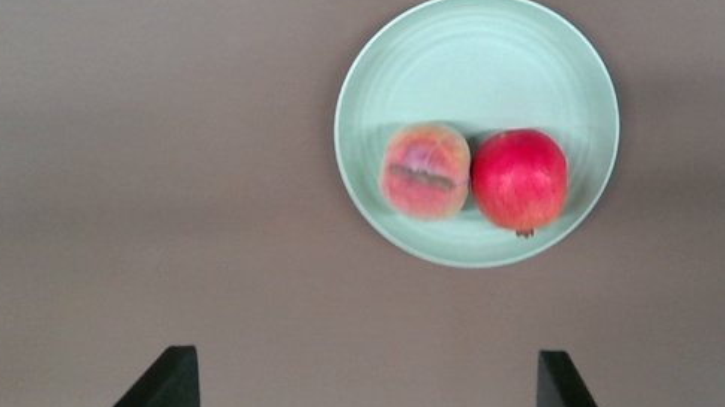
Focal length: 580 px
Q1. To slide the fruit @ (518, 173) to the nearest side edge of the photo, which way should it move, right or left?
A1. Right.

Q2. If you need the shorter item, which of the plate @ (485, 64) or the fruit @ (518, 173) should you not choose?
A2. The plate.

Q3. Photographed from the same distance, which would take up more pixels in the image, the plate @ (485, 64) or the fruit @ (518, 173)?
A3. The plate.

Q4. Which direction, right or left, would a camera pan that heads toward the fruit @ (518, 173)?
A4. Right.

